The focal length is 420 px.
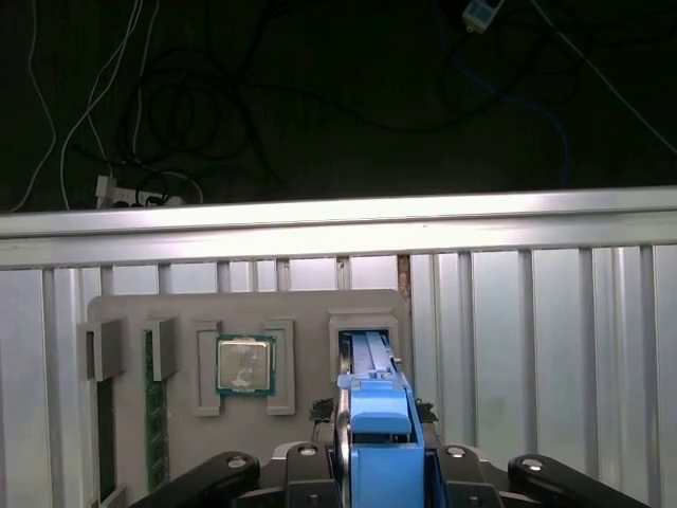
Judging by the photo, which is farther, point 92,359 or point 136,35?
point 136,35

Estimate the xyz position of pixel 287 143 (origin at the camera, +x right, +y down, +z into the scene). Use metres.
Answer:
(-0.135, -0.305, 1.104)

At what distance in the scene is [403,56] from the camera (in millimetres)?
1097

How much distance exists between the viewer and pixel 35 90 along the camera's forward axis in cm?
113.6

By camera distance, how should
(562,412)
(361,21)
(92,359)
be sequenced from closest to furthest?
(92,359) < (562,412) < (361,21)

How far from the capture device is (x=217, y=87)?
1.108 metres

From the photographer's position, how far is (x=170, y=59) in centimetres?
111.4

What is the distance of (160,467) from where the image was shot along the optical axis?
0.259 meters

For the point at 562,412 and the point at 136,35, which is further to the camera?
the point at 136,35

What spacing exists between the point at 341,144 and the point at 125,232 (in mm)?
883

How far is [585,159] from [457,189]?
1.157 feet

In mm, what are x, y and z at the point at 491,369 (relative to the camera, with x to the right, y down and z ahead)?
(101, 73, 276)

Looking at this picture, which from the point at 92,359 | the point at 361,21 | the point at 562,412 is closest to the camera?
the point at 92,359

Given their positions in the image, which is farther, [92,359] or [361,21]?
[361,21]

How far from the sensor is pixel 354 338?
223 mm

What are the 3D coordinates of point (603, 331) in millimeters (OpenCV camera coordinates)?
(176, 48, 275)

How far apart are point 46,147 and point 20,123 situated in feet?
0.328

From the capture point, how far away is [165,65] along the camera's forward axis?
1.114 meters

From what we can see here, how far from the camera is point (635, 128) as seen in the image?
1101 mm

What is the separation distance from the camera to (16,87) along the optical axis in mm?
1139

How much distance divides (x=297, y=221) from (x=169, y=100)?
1.022 meters

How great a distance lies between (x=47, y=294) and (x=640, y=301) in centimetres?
39.7

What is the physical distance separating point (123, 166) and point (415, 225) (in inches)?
42.45
